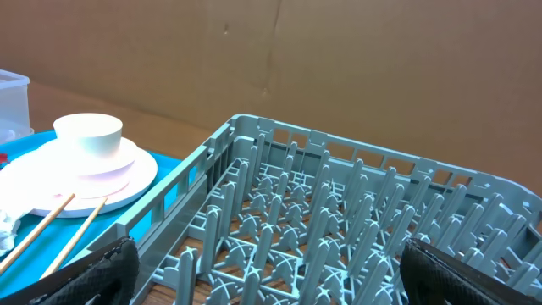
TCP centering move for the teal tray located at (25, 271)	23 cm left, 14 cm down
